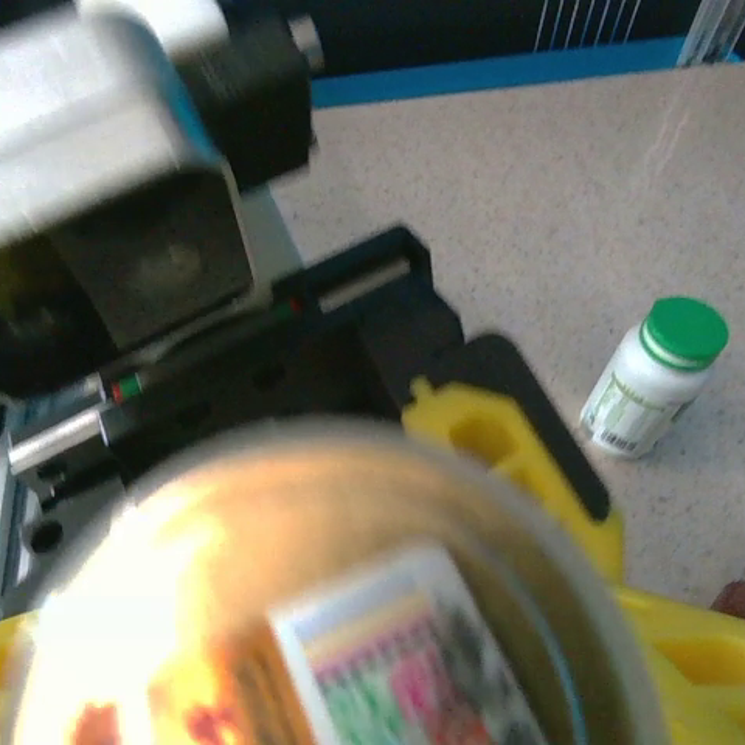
Compute the position of the bottle relative to the camera in centimeters. Axis convention: x forward, y right, z down. (31.6, 16.0, -0.4)
